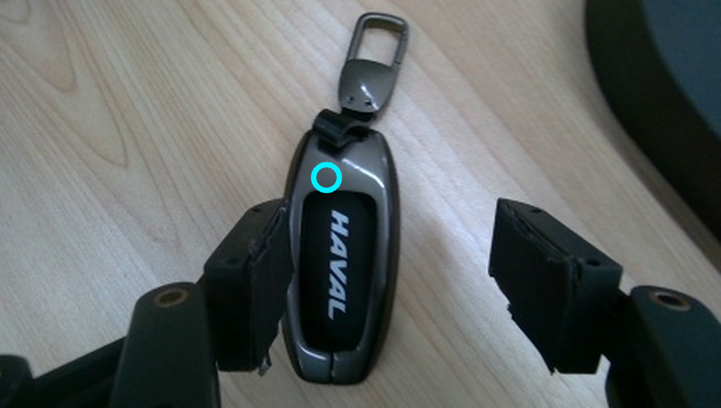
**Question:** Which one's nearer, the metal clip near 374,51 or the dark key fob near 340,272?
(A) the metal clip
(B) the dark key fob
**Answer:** B

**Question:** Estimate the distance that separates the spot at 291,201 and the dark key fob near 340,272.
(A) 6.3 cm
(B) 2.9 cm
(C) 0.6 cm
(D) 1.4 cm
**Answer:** B

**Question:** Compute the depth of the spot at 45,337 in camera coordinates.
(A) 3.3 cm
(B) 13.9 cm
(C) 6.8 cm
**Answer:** B

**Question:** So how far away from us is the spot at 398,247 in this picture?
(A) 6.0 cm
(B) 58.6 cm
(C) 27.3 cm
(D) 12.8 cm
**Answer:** D

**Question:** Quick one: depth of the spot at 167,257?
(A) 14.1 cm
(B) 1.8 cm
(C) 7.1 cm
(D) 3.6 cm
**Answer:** A

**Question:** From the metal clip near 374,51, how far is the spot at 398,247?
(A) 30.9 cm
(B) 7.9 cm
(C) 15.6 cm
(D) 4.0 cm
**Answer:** B

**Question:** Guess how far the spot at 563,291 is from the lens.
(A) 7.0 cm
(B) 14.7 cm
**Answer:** A

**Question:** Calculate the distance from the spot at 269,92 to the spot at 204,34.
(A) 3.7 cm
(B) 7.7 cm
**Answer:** A

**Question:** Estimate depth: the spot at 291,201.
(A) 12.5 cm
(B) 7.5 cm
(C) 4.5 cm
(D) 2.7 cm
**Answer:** A

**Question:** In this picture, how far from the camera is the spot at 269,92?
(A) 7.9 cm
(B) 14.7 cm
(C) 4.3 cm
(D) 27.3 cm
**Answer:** B

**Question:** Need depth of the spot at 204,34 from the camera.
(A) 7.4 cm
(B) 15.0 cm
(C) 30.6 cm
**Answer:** B

